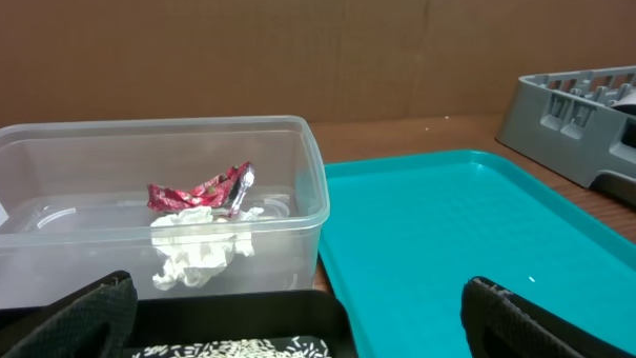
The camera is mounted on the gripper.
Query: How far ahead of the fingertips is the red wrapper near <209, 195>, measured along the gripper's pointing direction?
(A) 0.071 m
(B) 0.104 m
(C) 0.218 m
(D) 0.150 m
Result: C
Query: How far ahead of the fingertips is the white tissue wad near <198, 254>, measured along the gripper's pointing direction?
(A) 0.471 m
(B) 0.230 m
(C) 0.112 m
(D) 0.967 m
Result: C
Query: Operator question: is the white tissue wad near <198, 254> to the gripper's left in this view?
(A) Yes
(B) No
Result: A
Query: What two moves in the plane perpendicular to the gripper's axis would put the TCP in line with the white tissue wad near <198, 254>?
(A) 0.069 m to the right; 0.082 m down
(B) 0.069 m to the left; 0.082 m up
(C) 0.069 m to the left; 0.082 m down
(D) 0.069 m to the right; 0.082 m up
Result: C
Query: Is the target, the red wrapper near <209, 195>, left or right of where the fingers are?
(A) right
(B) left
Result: B
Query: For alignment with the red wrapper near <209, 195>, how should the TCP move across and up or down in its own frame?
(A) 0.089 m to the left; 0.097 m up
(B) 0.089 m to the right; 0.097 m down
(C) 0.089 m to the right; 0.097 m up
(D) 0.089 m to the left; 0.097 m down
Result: D
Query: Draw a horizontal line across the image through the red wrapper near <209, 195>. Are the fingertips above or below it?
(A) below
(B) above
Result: A
